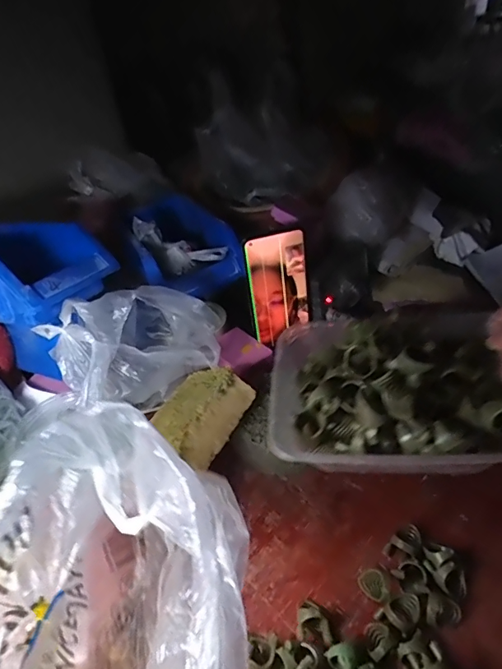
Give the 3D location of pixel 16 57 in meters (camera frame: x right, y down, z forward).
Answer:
(-0.565, -0.668, 1.123)

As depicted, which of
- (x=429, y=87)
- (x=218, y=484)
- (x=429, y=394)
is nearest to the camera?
(x=429, y=394)

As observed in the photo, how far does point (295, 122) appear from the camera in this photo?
2.423 feet

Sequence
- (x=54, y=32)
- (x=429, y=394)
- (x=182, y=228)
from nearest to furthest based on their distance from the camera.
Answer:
1. (x=429, y=394)
2. (x=182, y=228)
3. (x=54, y=32)

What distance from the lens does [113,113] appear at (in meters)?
1.27

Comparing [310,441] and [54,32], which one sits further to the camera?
[54,32]

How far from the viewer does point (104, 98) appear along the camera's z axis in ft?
4.08

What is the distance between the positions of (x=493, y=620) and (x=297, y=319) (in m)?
0.36

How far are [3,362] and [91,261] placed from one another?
15.8 centimetres

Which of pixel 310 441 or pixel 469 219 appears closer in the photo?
pixel 310 441

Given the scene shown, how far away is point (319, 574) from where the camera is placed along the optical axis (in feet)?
1.27

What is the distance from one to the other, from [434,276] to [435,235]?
6.1 cm

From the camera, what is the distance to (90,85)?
121.5cm

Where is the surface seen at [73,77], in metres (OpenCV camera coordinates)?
(-0.456, -0.661, 1.196)

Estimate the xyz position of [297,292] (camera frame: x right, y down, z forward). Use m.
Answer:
(0.057, -0.051, 0.572)

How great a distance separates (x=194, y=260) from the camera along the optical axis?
606 mm

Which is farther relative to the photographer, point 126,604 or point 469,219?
point 469,219

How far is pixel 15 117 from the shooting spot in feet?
3.87

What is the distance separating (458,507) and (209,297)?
0.38 metres

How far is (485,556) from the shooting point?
389 millimetres

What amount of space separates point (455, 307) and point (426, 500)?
32.7 centimetres

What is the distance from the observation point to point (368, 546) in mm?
399

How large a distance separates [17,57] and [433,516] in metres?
1.31
